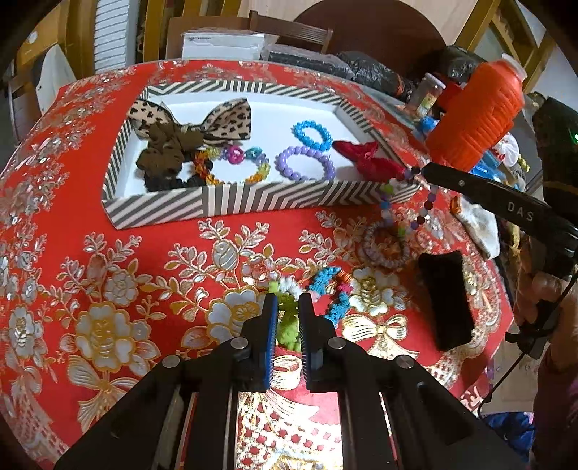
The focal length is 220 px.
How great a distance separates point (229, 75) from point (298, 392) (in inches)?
20.93

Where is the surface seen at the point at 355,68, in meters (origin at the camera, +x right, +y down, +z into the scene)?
(0.265, -0.696, 0.659)

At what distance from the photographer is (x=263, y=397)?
11.7 centimetres

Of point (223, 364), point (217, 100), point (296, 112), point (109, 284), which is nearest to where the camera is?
point (223, 364)

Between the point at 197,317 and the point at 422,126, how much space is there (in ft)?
2.39

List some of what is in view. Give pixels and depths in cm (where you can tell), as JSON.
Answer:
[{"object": "purple bracelet", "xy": [305, 163]}, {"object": "multicolour bead bracelet", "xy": [415, 206]}, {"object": "pale beaded ring", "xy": [385, 246]}, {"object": "rainbow bracelet", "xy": [235, 166]}, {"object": "leopard bow", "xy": [224, 121], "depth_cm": 20.4}, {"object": "green fuzzy hair tie", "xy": [287, 325]}]

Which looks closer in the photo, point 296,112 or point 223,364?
point 223,364

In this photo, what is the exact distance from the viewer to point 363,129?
1.007ft

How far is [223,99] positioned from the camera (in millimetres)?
273

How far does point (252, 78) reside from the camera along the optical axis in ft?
1.23

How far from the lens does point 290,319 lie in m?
0.12

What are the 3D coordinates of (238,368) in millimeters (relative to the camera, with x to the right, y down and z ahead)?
(-18, 45, 70)

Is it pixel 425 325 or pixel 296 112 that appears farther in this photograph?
pixel 296 112

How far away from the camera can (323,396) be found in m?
0.13

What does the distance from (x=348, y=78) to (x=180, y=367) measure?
0.90 meters

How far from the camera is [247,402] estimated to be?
0.11 meters

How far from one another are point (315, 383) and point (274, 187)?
135mm

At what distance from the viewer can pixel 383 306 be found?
6.96 inches
